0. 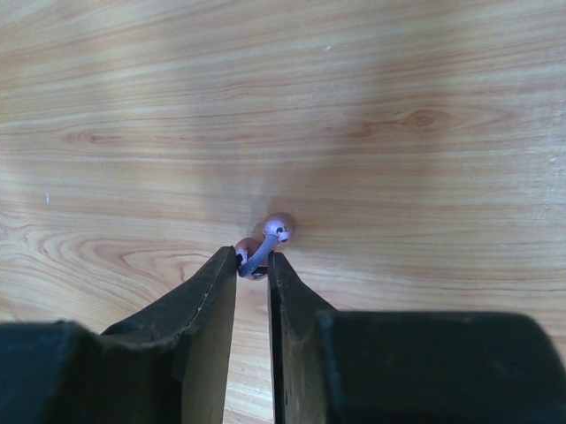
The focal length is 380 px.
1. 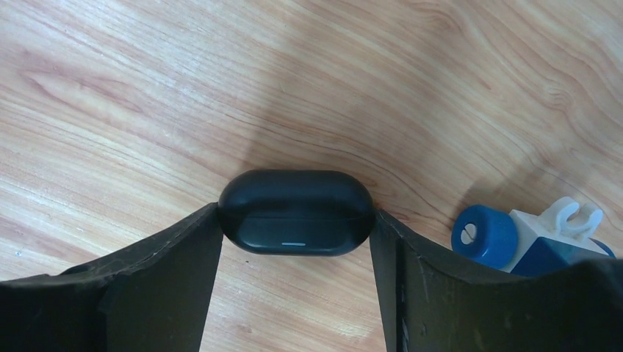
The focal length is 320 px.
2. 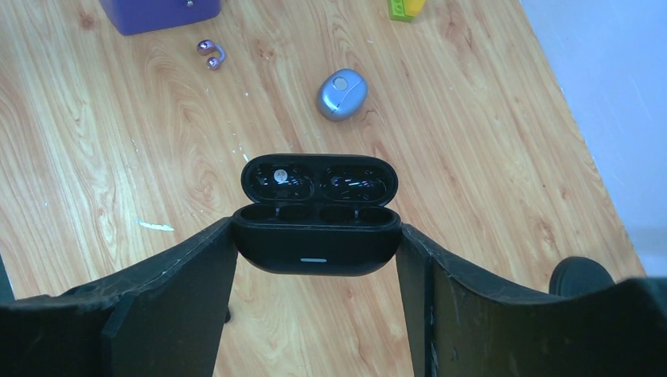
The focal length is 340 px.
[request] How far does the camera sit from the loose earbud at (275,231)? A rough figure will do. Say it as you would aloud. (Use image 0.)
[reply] fifteen centimetres
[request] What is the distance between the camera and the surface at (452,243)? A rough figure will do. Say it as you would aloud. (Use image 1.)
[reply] fifteen centimetres
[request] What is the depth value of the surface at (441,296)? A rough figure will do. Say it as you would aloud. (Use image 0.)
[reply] fourteen centimetres
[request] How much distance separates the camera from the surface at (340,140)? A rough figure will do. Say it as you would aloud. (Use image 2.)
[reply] thirty-nine centimetres
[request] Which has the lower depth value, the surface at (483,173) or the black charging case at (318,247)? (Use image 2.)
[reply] the black charging case at (318,247)
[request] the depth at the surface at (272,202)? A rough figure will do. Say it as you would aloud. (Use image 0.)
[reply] fifteen centimetres
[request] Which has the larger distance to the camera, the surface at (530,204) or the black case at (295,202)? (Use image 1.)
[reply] the surface at (530,204)
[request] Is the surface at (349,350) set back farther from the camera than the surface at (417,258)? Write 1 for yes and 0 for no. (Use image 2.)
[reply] 1
